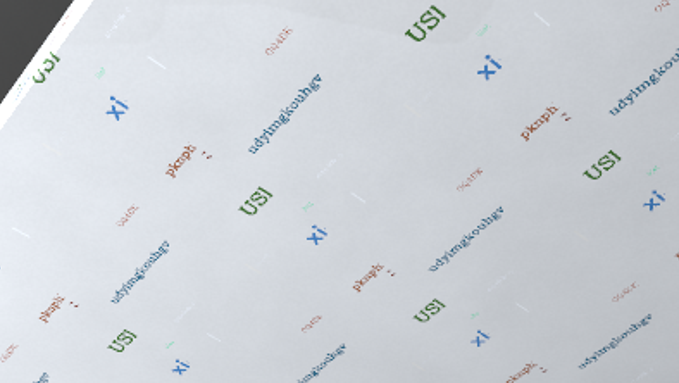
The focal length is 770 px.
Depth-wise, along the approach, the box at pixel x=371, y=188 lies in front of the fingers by 8.1 cm.
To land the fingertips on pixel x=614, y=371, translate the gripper 8.4 cm to the right, 9.2 cm down and 8.4 cm forward.
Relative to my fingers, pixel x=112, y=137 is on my left.
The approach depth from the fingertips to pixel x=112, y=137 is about 7.9 cm.
